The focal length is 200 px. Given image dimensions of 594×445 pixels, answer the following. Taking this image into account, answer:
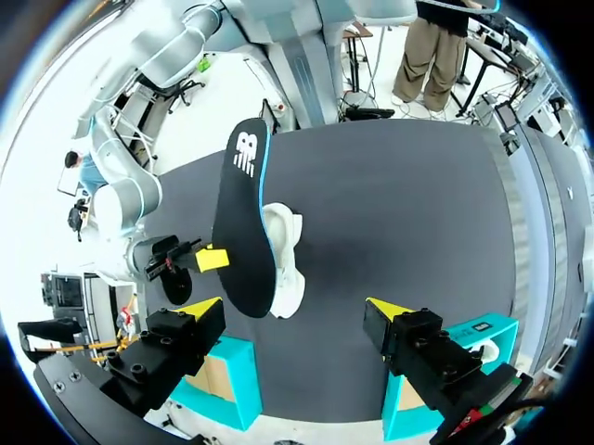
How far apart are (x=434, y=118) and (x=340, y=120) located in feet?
3.232

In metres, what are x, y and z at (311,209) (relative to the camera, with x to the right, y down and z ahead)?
(0.044, -0.050, 0.533)

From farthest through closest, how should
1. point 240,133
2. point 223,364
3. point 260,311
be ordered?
point 223,364
point 260,311
point 240,133

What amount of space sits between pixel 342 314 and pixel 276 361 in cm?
24.6

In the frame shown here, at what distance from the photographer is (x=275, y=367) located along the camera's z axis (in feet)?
1.557

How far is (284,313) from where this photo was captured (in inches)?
17.81

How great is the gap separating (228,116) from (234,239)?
2033 mm

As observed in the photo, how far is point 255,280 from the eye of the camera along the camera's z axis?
0.237 metres

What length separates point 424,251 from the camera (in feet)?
1.415

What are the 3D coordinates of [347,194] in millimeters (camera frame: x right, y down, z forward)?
(141, -90, 514)

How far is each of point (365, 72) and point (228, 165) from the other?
203.6 cm

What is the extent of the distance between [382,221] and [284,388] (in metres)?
0.579

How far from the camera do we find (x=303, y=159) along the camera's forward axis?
56.6cm

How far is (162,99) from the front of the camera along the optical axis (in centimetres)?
245.5

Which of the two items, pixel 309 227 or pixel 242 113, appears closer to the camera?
pixel 309 227

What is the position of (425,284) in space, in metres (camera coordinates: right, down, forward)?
(0.340, 0.148, 0.415)

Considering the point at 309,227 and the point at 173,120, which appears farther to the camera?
the point at 173,120

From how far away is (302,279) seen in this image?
496 mm

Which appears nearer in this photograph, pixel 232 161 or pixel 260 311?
pixel 232 161

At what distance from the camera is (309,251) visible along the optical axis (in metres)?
0.513

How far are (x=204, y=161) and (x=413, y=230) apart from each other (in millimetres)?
754

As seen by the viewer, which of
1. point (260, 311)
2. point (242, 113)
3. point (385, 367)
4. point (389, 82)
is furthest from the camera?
point (242, 113)

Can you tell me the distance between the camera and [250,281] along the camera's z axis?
23.9cm
